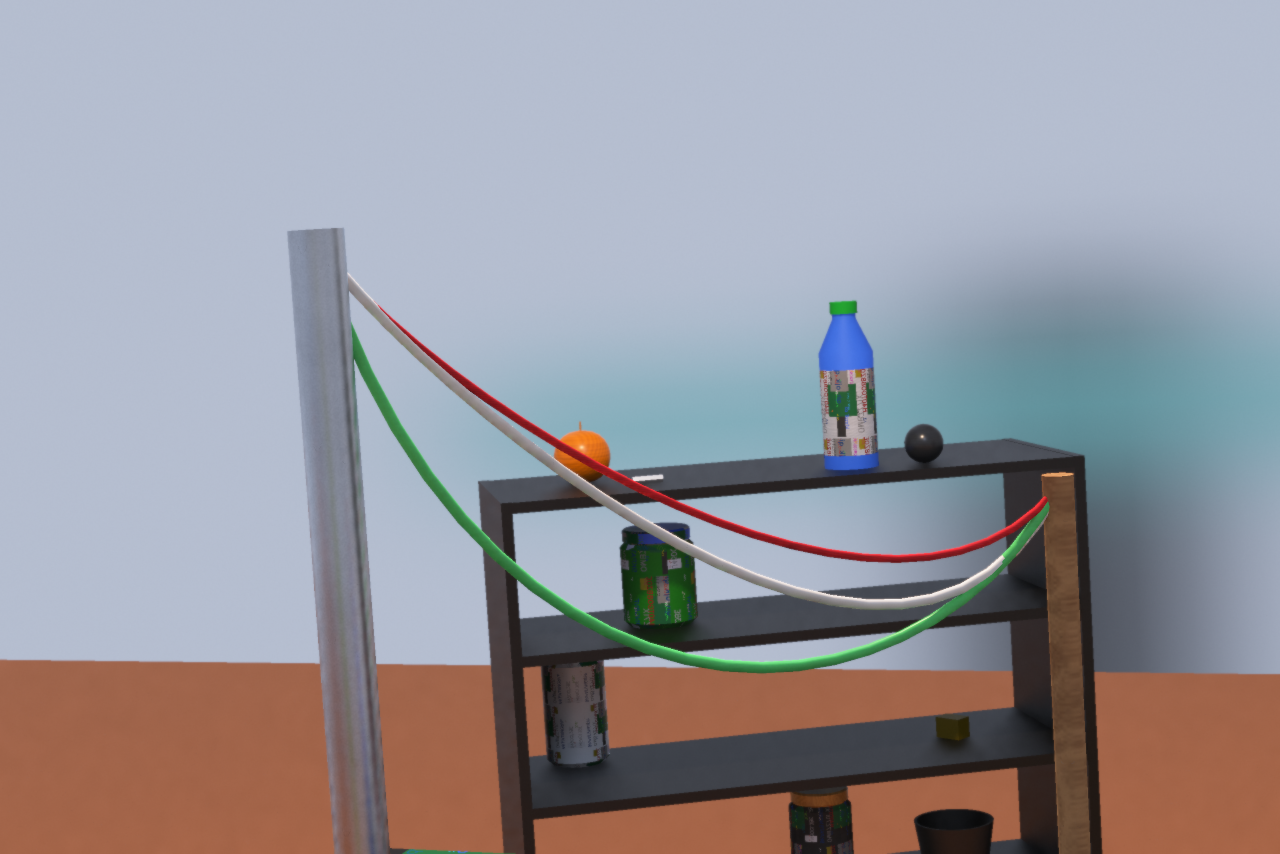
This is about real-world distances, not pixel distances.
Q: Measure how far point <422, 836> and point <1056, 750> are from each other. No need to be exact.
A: 3.3 m.
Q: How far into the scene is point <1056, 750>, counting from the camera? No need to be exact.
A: 0.9 m.
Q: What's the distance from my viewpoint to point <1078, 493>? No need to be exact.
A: 2.3 m.
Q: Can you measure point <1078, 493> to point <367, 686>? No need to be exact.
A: 1.7 m.
